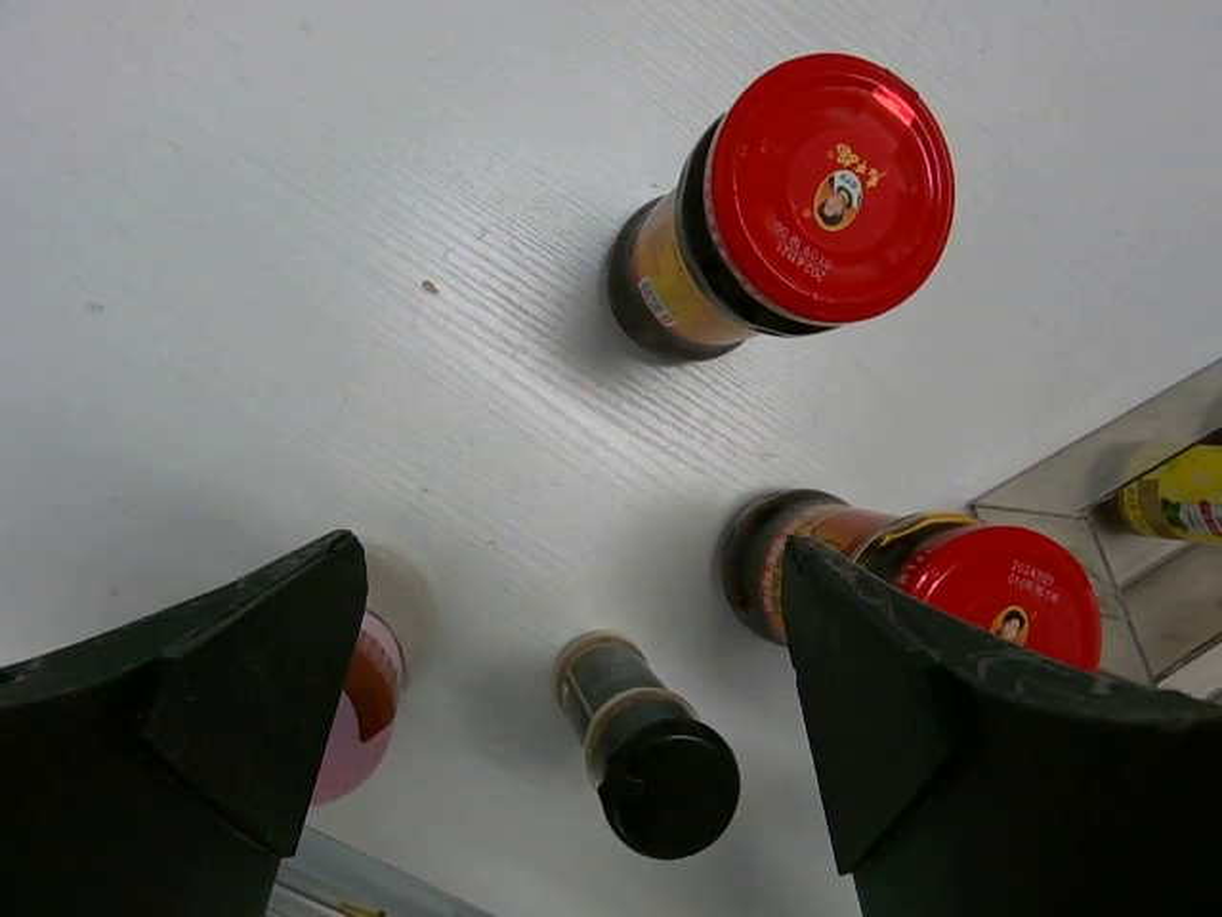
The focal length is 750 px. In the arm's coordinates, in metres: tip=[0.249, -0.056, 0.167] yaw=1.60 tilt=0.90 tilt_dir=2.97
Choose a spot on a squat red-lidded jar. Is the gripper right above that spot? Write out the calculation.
Squat red-lidded jar: at (804, 220)
Spot straight below the gripper: (489, 502)
Error right in the image ≈ 0.062 m
Error up in the image ≈ 0.075 m
Image right, in the arm's axes = (cos(yaw), sin(yaw)) = (cos(1.60), sin(1.60)) = (-0.029, 1.000)
Image up, in the arm's axes = (-sin(yaw), cos(yaw)) = (-1.000, -0.029)
Move = error right × image right + error up × image up = 0.062 × (-0.029, 1.000) + 0.075 × (-1.000, -0.029) = (-0.077, 0.060) m
Goal = tip + move = (0.249, -0.056) + (-0.077, 0.060) = (0.172, 0.004) m
Length of the move = √((-0.077)² + 0.060²) = 0.098 m
Lined up (within 0.02 m)? 0.098 ≥ 0.02, so no
